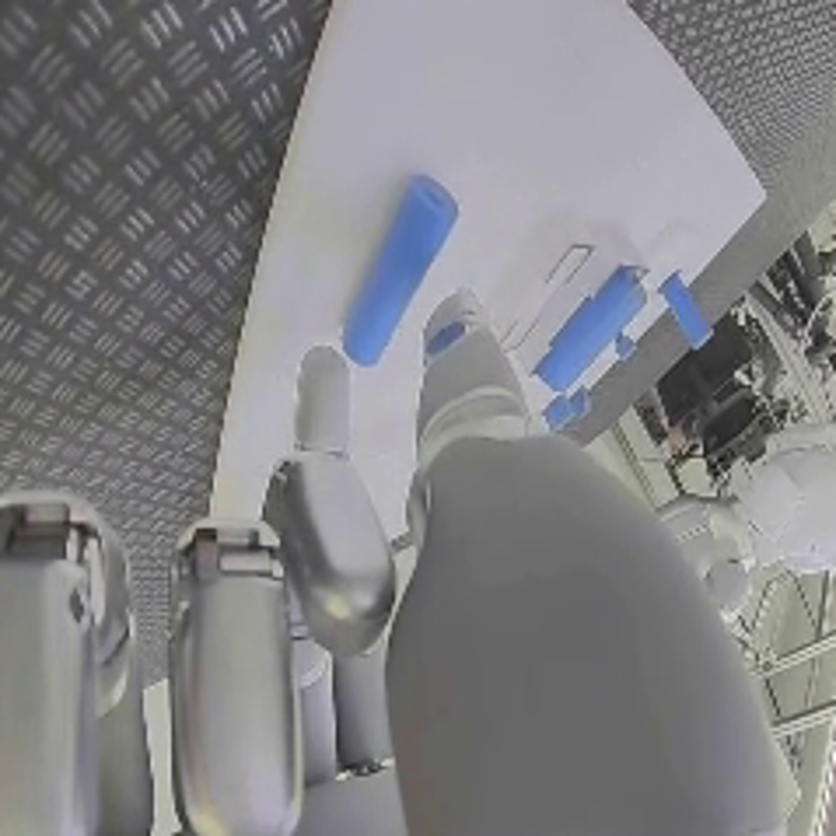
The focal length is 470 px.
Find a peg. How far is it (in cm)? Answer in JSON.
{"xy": [400, 267], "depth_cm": 13.1}
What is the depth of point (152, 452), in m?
0.158
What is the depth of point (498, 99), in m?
0.118
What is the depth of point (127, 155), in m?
0.077
